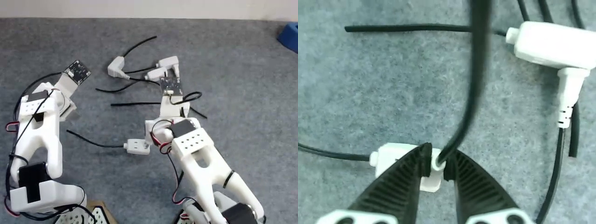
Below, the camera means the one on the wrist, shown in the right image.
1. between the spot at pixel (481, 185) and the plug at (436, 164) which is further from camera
plug at (436, 164)
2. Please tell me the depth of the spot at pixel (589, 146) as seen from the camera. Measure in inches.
6
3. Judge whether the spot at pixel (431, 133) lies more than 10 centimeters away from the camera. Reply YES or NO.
YES.
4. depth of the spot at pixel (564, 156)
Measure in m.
0.16
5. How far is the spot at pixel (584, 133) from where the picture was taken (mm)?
153
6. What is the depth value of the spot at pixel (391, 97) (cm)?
17
